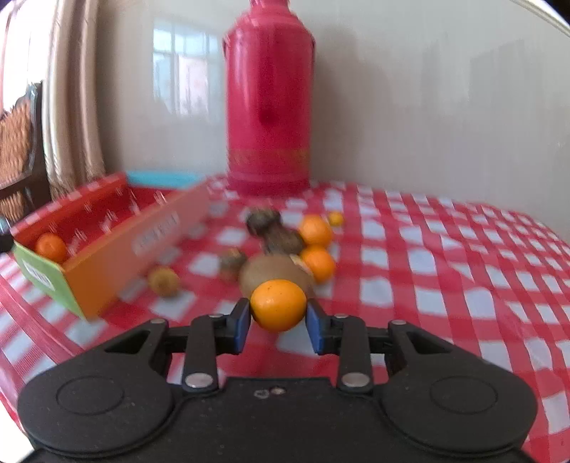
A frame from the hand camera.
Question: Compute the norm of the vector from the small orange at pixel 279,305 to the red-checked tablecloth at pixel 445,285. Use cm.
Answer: 20.0 cm

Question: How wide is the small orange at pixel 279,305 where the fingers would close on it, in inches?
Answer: 1.1 in

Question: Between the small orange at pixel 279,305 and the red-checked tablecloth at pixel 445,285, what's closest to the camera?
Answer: the small orange

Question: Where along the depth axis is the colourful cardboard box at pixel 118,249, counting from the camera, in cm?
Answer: 20.6 cm

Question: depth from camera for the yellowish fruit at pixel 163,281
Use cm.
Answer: 20.8 cm

